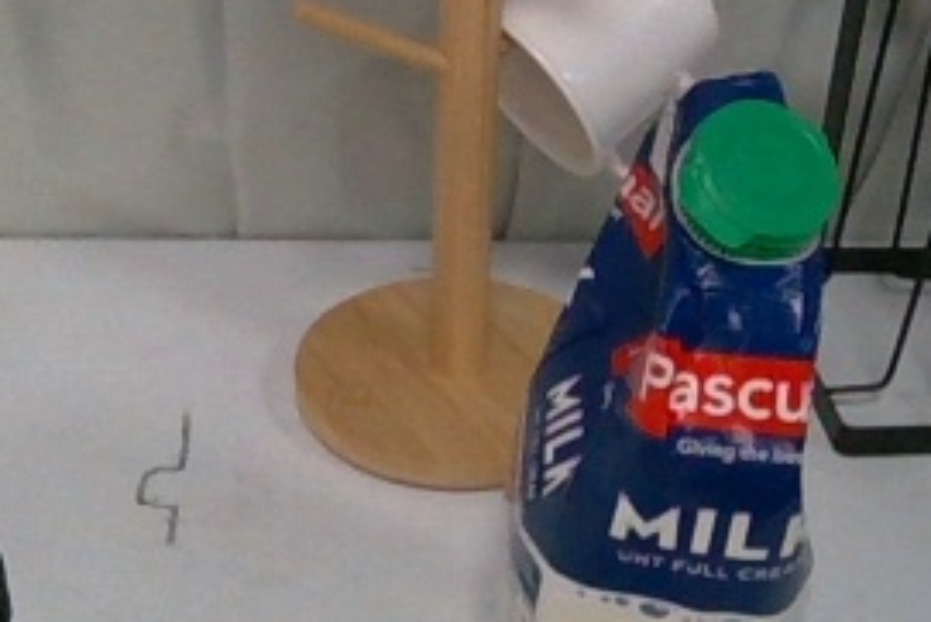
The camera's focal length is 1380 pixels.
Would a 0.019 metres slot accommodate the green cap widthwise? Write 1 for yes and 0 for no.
0
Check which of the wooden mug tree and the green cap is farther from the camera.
wooden mug tree
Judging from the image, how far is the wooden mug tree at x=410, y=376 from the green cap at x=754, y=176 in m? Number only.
0.274
